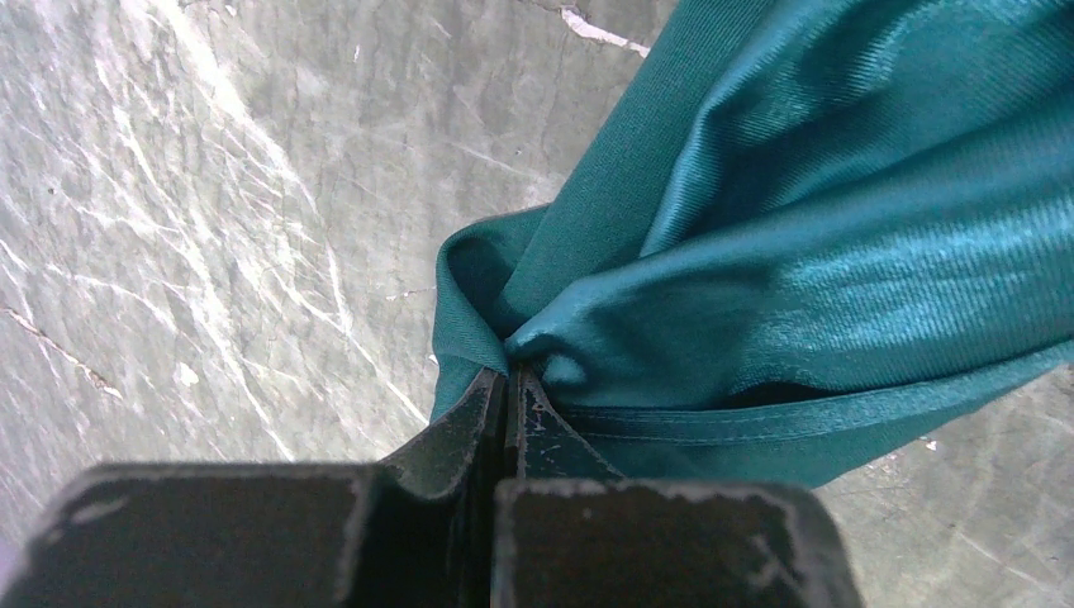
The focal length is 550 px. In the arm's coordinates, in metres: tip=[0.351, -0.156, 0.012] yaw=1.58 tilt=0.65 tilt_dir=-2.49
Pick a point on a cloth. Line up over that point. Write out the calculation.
Cloth: pixel (780, 288)
Spot straight below the gripper: (524, 361)
Error right in the picture ≈ 0.062 m
Error up in the picture ≈ 0.034 m
Picture right, in the arm's axes = (cos(yaw), sin(yaw)) = (cos(1.58), sin(1.58)) = (-0.009, 1.000)
Picture up, in the arm's axes = (-sin(yaw), cos(yaw)) = (-1.000, -0.009)
Move = error right × picture right + error up × picture up = 0.062 × (-0.009, 1.000) + 0.034 × (-1.000, -0.009) = (-0.035, 0.062) m
Goal = tip + move = (0.351, -0.156) + (-0.035, 0.062) = (0.316, -0.094) m
Length of the move = √((-0.035)² + 0.062²) = 0.071 m
Lined up to begin with (within 0.02 m)? 0.071 ≥ 0.02, so no
